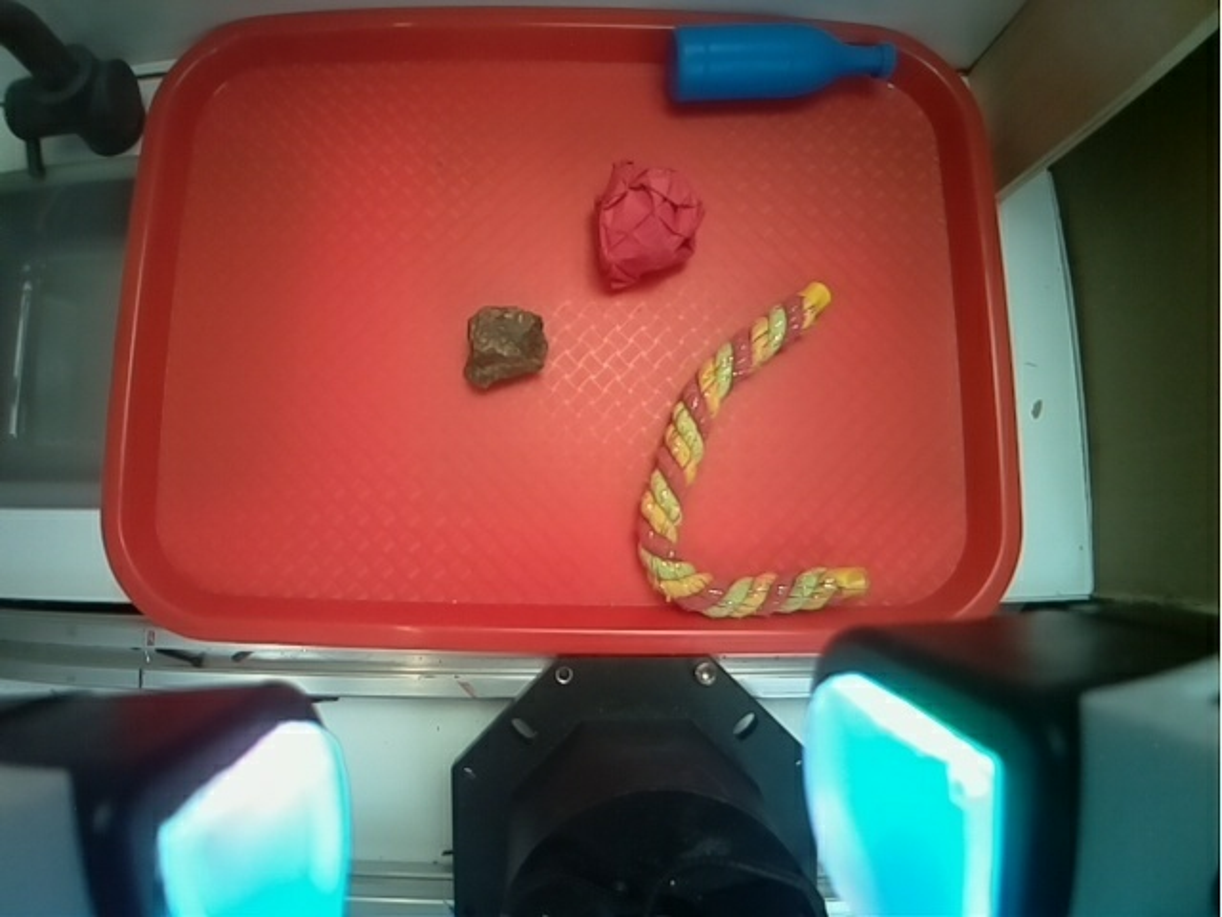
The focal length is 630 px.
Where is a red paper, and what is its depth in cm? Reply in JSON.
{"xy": [646, 222], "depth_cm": 26.0}
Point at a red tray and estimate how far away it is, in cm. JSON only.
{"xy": [306, 533], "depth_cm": 28.5}
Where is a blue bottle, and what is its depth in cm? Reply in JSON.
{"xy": [762, 62], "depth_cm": 28.6}
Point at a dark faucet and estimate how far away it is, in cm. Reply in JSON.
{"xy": [65, 98], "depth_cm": 26.6}
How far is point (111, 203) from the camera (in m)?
0.30
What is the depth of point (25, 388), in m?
0.29
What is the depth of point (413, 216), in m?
0.30
